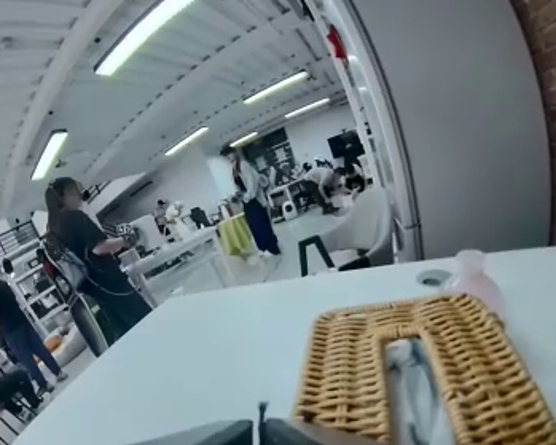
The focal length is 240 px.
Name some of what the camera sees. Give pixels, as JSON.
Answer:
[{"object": "wicker box", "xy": [507, 397]}]

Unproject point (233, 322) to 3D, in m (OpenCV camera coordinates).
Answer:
(-0.090, 0.198, 0.447)

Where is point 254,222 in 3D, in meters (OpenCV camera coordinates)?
(-0.321, -0.006, 3.316)

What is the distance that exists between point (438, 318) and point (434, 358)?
41 mm

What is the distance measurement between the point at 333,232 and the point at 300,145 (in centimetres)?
492.3

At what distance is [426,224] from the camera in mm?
771

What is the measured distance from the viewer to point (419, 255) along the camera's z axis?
2.611 feet

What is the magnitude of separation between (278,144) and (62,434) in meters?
6.015

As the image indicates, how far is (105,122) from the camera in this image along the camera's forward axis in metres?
3.387

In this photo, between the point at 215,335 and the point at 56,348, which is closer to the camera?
the point at 215,335

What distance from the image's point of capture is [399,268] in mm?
425

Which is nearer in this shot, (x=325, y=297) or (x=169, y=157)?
(x=325, y=297)

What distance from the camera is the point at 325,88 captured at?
17.726ft

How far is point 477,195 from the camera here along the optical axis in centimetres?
69.5

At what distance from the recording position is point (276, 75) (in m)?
4.600

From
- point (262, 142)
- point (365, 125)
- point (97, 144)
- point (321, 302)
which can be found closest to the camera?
point (321, 302)

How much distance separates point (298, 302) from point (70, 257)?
1451 millimetres

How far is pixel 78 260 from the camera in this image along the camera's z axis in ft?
3.878
